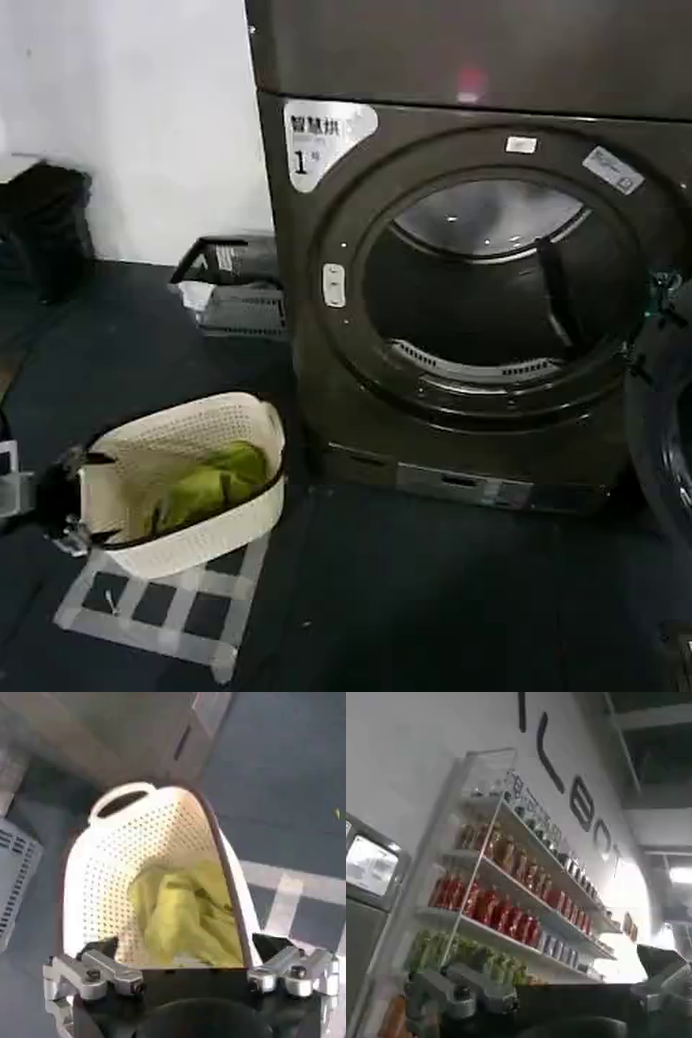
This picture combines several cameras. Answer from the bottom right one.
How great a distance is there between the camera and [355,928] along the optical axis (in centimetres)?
62.2

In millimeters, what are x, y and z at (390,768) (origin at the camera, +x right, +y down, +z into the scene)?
(-600, -451, 1677)

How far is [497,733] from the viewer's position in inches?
92.61

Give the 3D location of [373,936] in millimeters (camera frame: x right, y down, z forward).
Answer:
(-267, 133, 657)

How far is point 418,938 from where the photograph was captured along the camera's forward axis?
170.1 centimetres

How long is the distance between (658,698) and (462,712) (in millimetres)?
2557

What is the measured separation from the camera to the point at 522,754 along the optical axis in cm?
262.2

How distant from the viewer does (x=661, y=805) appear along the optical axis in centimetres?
451.0

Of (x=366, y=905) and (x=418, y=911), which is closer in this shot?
(x=366, y=905)

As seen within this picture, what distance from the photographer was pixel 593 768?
3.853 metres

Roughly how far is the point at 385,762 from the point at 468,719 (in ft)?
2.229

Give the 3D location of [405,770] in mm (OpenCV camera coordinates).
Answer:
(-551, -462, 1750)

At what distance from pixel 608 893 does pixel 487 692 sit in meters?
2.963

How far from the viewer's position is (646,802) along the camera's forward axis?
15.279 feet

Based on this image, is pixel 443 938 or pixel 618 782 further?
pixel 618 782

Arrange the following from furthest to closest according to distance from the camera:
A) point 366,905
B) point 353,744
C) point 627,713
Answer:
point 627,713 → point 353,744 → point 366,905

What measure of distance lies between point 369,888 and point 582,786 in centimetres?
320.2

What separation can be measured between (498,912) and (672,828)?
377.4cm

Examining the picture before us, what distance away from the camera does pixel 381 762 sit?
1.639 metres

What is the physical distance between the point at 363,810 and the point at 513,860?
80.7cm

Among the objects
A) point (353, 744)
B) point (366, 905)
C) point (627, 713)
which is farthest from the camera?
point (627, 713)

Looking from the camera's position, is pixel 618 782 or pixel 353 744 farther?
pixel 618 782

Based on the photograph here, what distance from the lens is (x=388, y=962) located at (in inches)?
63.54
